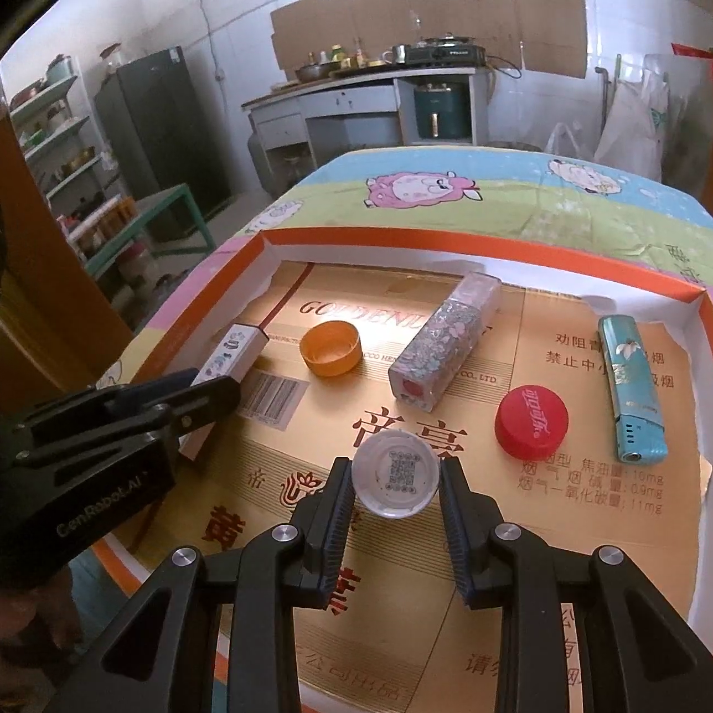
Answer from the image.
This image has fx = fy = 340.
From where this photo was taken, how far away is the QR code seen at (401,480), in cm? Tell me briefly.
The camera is 10.9cm from the QR code seen at (401,480).
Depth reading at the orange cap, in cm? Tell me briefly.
Around 16.6cm.
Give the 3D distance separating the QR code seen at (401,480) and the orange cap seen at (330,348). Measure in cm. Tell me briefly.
8.2cm or so.
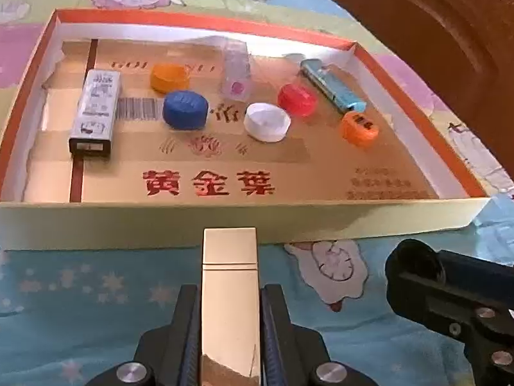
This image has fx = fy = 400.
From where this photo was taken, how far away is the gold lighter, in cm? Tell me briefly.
The camera is 10.5cm from the gold lighter.
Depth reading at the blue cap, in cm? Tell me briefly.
Around 24.4cm.
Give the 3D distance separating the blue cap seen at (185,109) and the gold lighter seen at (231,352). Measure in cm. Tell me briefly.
17.3cm or so.
